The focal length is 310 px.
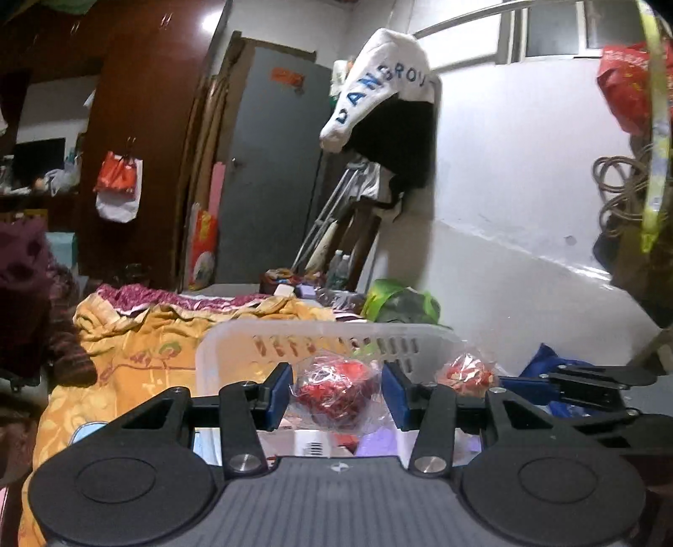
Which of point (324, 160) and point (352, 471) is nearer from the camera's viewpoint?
point (352, 471)

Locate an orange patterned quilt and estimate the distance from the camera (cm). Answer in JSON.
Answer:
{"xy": [139, 349], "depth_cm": 74.9}

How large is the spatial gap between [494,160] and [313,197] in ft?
6.289

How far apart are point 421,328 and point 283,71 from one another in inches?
101.68

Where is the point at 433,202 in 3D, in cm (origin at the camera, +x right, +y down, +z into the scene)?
(40.4, -39.9, 121.8)

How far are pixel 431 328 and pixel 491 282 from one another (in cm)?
69.2

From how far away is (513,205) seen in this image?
2.789 feet

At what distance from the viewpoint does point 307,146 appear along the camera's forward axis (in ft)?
7.941

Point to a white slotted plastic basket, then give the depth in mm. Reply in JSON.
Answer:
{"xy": [235, 337], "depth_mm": 266}

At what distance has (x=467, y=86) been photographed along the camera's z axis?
0.991 meters

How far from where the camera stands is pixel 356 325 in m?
0.324

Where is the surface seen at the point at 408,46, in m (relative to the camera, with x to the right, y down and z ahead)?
(0.303, -1.060, 0.976)

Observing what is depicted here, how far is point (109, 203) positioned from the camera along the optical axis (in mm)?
1670

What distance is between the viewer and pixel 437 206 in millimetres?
1190

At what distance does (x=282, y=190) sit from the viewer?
8.200ft

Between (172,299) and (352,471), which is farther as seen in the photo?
(172,299)

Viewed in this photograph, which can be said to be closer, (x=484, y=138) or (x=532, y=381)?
(x=532, y=381)

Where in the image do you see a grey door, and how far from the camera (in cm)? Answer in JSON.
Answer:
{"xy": [269, 168], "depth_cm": 238.0}

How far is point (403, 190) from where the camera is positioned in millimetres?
1267

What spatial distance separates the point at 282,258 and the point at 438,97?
1.911m
